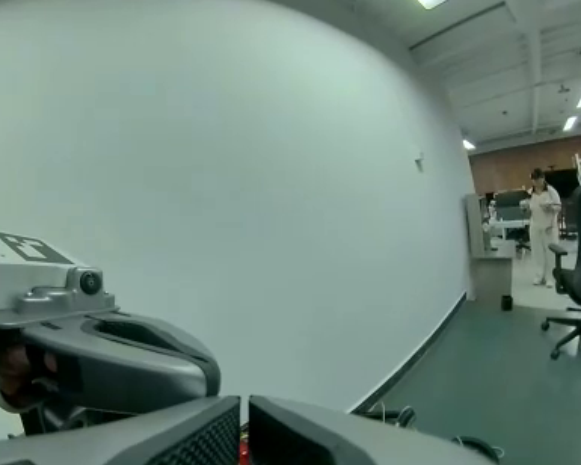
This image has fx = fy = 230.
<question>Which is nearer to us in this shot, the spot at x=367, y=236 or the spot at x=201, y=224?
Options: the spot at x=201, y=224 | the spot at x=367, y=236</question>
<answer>the spot at x=201, y=224</answer>
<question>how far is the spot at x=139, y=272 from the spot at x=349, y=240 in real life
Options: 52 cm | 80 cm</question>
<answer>80 cm</answer>
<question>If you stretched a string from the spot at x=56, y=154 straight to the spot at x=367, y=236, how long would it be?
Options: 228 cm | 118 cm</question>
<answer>118 cm</answer>
